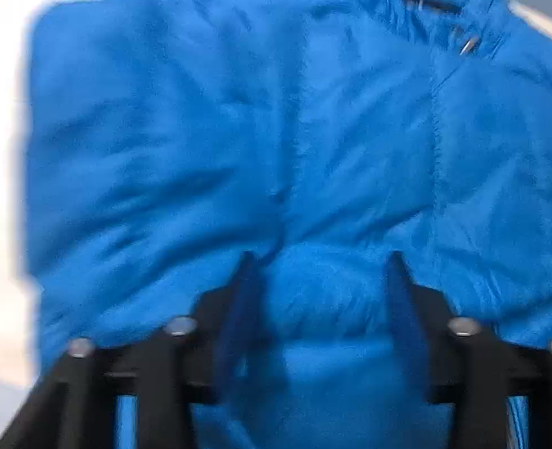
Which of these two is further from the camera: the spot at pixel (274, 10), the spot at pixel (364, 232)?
the spot at pixel (274, 10)
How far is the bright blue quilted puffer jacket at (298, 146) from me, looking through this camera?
roughly 6.0 inches
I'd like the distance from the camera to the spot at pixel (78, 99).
roughly 5.5 inches
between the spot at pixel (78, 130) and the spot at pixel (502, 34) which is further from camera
the spot at pixel (502, 34)
